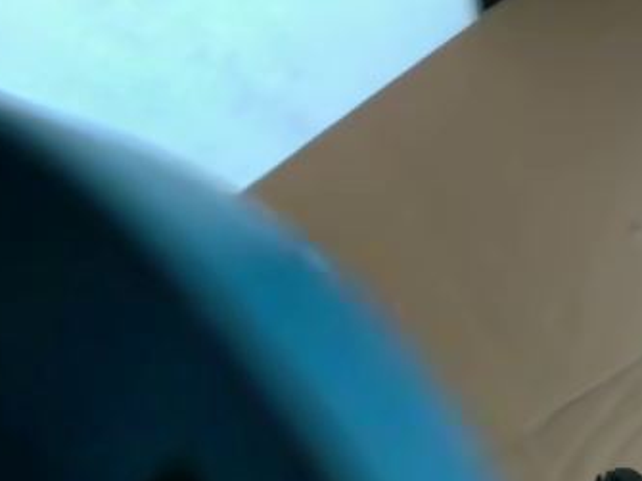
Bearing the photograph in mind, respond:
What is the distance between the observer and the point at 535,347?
0.650 meters

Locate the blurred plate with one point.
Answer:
(75, 357)

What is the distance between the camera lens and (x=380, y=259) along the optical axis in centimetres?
71.5

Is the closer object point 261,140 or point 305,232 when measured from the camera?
point 261,140

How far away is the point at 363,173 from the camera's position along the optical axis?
73.0 centimetres

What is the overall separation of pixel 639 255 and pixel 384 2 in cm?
36.5

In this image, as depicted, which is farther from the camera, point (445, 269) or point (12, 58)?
point (445, 269)

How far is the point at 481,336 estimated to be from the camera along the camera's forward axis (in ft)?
2.197

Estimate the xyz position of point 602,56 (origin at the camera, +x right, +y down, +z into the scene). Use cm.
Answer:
(30.5, -20.0, 65.1)

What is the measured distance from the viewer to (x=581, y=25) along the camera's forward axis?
66.0 centimetres

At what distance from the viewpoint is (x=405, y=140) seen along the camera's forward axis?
2.349 ft

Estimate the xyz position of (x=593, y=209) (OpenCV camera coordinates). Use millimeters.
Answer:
(294, -34, 642)

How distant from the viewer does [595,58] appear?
65.3 cm

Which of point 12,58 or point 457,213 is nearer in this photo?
point 12,58

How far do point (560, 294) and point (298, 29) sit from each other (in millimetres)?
379

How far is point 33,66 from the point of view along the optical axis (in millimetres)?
396

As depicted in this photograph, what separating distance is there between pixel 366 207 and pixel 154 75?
32.1 centimetres

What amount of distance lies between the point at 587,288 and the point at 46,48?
53.2cm
